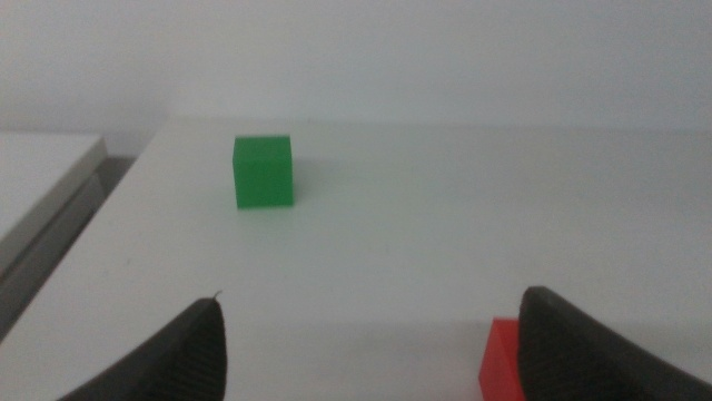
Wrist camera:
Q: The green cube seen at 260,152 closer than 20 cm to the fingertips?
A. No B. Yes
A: A.
